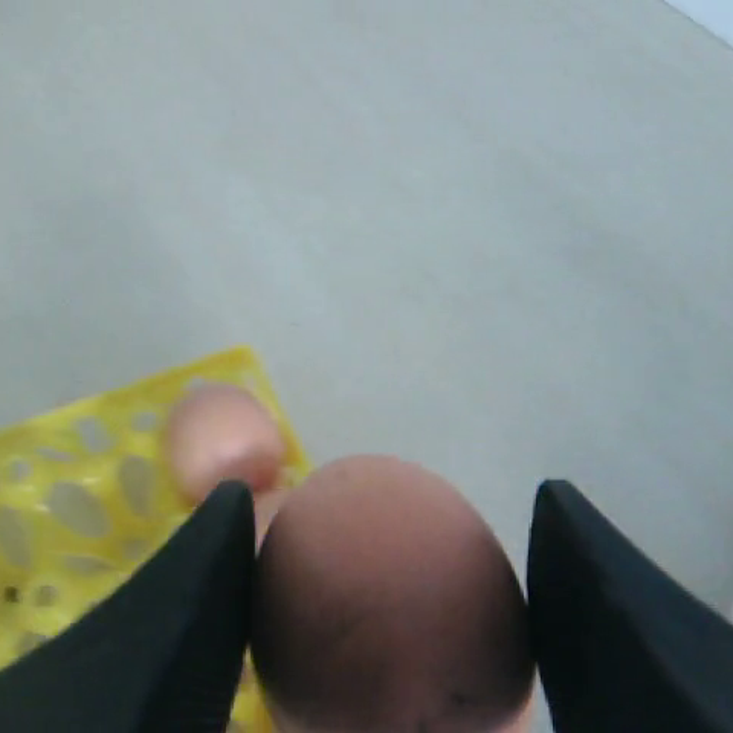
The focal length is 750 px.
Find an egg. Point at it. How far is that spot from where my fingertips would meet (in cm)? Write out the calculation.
Where the fingertips would meet: at (394, 534), depth ≈ 12.0 cm
Egg: at (388, 622), depth ≈ 9.6 cm
Forward = object depth - fingertip depth = 9.6 - 12.0 = -2.4 cm
Right of the fingertips ≈ -0.1 cm
Down from the fingertips ≈ 0.5 cm
Straight-line distance = √(forward² + right² + down²) = √((-2.4)² + (-0.1)² + 0.5²) = 2.5 cm
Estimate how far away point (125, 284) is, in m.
0.389
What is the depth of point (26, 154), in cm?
44.0
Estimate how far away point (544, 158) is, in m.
0.455
